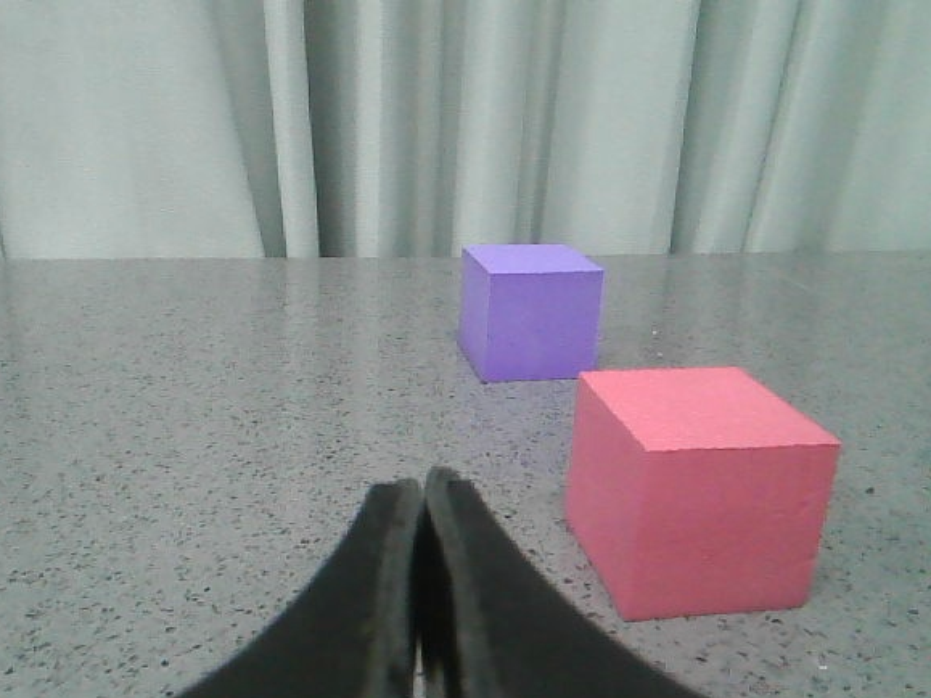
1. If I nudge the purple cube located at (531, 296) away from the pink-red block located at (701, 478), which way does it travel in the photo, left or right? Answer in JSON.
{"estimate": "left"}
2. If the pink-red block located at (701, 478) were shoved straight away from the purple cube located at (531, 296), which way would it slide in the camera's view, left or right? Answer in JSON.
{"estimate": "right"}
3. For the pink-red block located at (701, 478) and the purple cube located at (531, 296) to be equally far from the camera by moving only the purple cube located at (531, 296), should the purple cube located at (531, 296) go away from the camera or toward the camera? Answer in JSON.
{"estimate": "toward the camera"}
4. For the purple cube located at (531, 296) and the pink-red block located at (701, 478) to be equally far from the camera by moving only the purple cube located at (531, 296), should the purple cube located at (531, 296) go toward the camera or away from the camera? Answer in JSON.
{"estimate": "toward the camera"}
